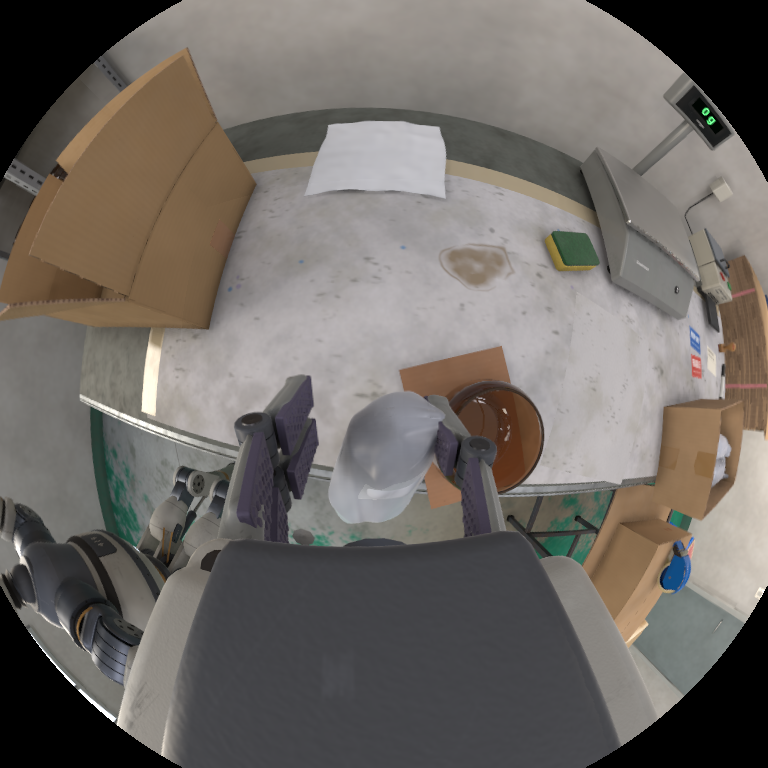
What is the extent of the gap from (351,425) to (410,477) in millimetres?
41

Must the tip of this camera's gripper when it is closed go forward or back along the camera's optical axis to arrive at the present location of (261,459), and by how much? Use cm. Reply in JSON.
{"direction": "back", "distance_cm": 5.8}

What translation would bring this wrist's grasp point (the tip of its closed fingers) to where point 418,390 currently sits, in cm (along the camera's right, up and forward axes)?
(5.3, 1.3, 20.8)

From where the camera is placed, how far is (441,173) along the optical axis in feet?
1.136

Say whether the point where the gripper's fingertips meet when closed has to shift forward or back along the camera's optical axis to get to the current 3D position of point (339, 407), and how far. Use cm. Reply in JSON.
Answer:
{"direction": "forward", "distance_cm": 21.2}

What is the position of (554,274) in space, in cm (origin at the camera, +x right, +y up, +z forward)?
(28.4, 18.3, 34.5)

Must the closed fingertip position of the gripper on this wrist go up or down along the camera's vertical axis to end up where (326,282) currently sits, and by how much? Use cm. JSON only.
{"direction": "up", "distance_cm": 16.6}

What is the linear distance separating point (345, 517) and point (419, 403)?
0.349 ft

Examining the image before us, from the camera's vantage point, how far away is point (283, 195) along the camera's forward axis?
1.156 feet

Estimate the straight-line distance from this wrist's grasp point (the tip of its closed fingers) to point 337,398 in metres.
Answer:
0.219

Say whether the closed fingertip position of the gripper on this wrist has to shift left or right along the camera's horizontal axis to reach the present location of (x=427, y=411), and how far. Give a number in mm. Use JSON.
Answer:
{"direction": "right", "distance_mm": 28}

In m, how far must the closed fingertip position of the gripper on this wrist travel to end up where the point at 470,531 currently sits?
0.075

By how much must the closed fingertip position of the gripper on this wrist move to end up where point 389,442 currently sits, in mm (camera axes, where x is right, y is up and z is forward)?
(10, -6, -13)

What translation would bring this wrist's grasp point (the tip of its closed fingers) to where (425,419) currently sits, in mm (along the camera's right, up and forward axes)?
(27, 5, -12)

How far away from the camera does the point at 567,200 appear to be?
13.72 inches

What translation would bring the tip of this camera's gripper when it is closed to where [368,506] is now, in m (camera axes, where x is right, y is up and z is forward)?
(-0.002, -0.052, 0.014)

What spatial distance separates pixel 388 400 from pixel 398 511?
0.087m

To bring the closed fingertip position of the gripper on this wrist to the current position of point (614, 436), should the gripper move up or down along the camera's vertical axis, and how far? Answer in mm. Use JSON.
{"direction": "down", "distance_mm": 74}

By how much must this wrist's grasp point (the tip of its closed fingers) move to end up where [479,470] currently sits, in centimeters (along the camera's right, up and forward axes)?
(4.1, -0.9, -4.7)

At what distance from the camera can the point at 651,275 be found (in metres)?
0.285
